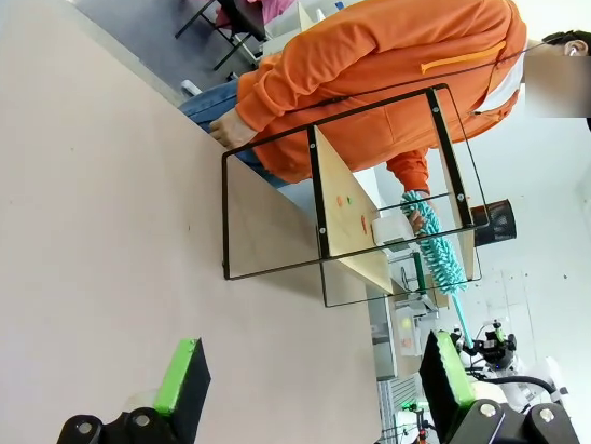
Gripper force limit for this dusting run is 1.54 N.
Can you tell how far the spot at (246, 373) is from the camera? Report lengths in mm.
Around 515 millimetres.
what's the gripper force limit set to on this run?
1.54 N
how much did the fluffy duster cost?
can't tell from the photo
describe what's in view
A sideways view of a person in an orange hoodie holding a fluffy teal duster by a black-framed shelf on a pale table, with black and green gripper jaws at the edge.
Say how much deeper the spot at (543, 178) sits than the spot at (52, 119). Report lengths in mm.
The spot at (543, 178) is 3061 millimetres farther back.
What distance is the tan table seen at (65, 242) from the camera at? Report lengths in mm.
It's about 309 millimetres away.
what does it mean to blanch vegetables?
boil briefly, then chill in ice water
camera to the spot at (170, 51) distance pls
Report lengths in mm.
2095 millimetres.
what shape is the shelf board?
flat and rectangular
